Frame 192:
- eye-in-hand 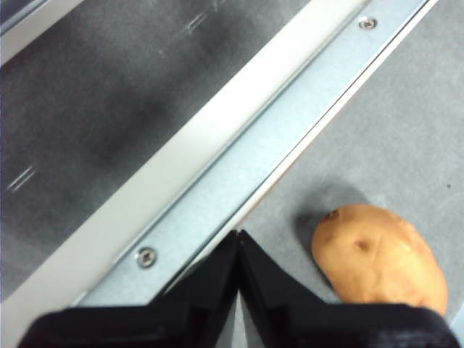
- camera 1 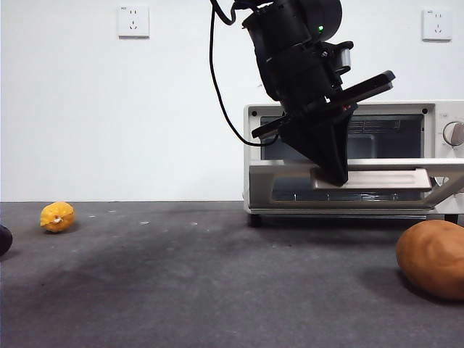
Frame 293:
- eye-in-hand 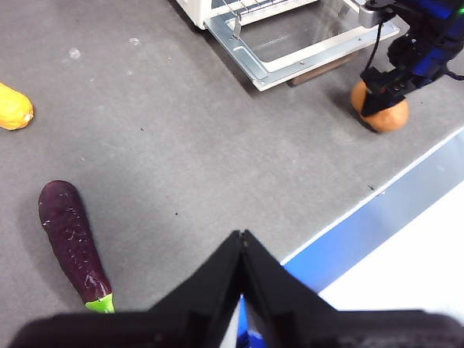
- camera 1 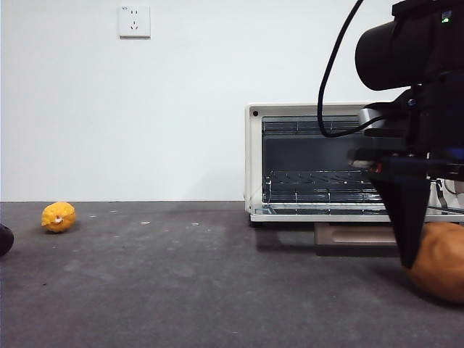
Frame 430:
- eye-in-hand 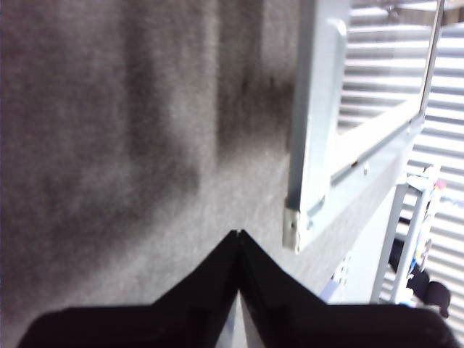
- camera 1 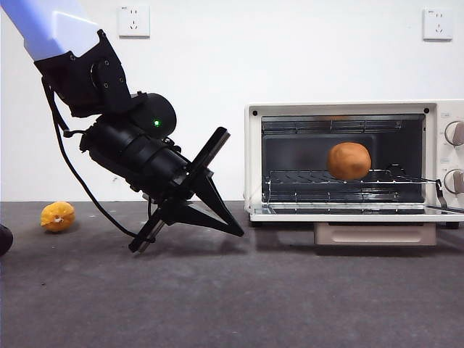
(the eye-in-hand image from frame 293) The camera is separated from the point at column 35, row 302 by 15.0 inches.
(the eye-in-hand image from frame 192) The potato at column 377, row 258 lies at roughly 7.6 inches from the camera.
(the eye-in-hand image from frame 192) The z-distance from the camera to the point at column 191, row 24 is 8.9 inches.
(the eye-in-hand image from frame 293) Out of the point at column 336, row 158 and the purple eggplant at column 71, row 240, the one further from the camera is the point at column 336, row 158.
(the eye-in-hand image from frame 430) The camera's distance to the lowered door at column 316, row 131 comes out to 4.4 inches.
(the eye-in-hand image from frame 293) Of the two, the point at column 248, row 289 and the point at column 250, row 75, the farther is the point at column 250, row 75.
